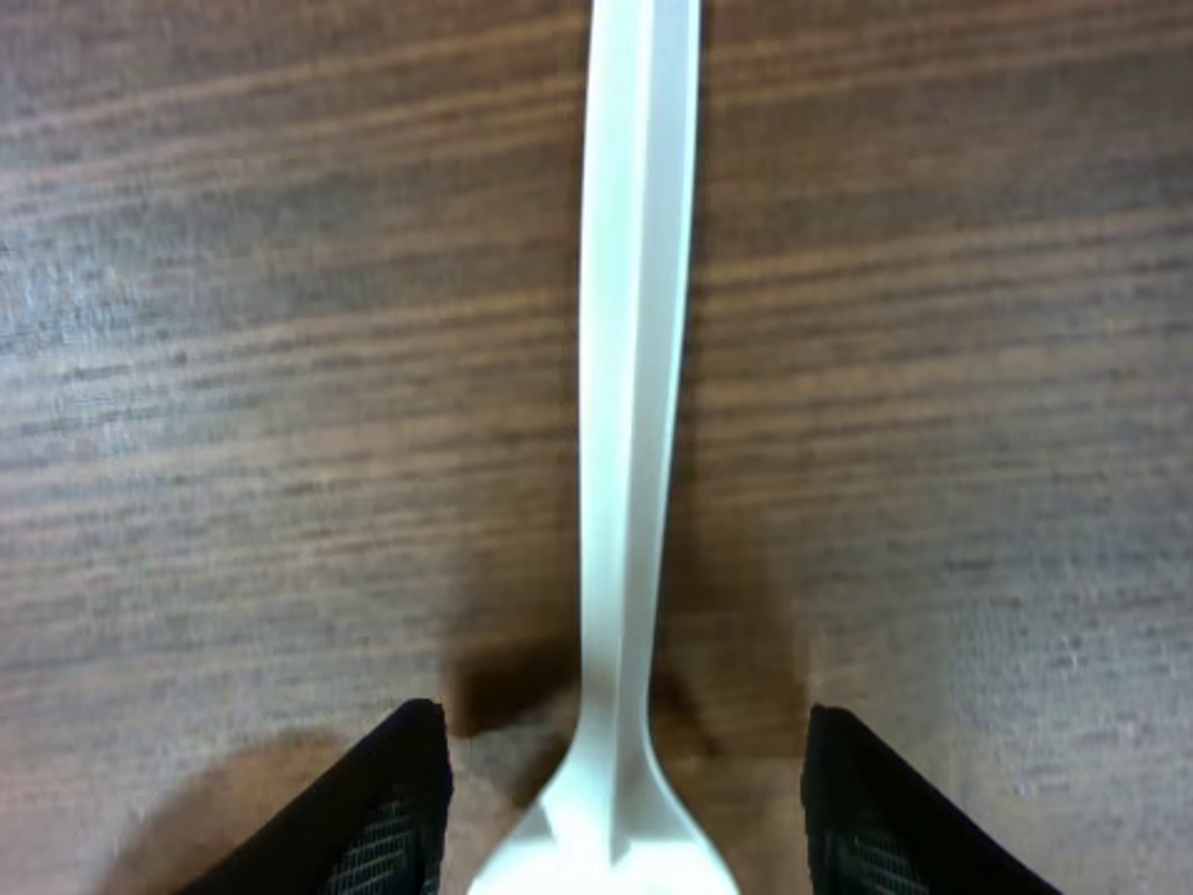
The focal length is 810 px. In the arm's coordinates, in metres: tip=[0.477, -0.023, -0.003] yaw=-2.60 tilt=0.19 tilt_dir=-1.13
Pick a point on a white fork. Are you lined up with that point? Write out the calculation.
White fork: at (607, 836)
Where the gripper would land: (622, 726)
Error right in the picture ≈ -0.002 m
Error up in the picture ≈ -0.013 m
Picture right, in the arm's axes = (cos(yaw), sin(yaw)) = (cos(-2.60), sin(-2.60)) = (-0.857, -0.516)
Picture up, in the arm's axes = (-sin(yaw), cos(yaw)) = (0.516, -0.857)
Move = error right × picture right + error up × picture up = -0.002 × (-0.857, -0.516) + (-0.013) × (0.516, -0.857) = (-0.005, 0.012) m
New position = tip + move = (0.477, -0.023) + (-0.005, 0.012) = (0.472, -0.011) m
Distance to move = √((-0.005)² + 0.012²) = 0.013 m
Lined up (within 0.02 m)? 0.013 < 0.02, so yes
